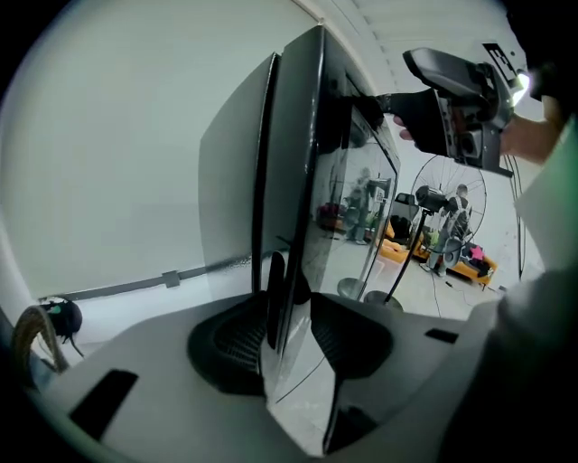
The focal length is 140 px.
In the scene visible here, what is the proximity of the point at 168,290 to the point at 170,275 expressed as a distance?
84mm

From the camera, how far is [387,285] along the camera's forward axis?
131.2 centimetres

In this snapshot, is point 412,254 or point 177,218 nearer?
point 177,218

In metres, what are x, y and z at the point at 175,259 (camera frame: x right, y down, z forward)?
(-0.573, 0.154, 0.560)

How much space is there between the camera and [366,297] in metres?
1.121

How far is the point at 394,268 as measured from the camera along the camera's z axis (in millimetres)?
1351

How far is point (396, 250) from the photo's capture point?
4.687 ft

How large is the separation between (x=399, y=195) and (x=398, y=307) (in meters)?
1.890

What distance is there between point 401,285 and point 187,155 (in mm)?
2235

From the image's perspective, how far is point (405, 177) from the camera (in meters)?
2.069

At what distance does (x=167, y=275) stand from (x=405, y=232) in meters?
2.868

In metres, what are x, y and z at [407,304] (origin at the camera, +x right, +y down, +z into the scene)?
(1.223, 0.776, 1.039)

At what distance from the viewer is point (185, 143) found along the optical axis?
1.360 feet

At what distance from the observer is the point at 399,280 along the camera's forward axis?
36.96 inches

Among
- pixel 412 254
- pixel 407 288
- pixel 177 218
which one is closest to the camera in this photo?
pixel 177 218

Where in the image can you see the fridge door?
(302, 164)

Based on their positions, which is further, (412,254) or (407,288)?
(407,288)

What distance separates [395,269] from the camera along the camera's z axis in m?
1.352
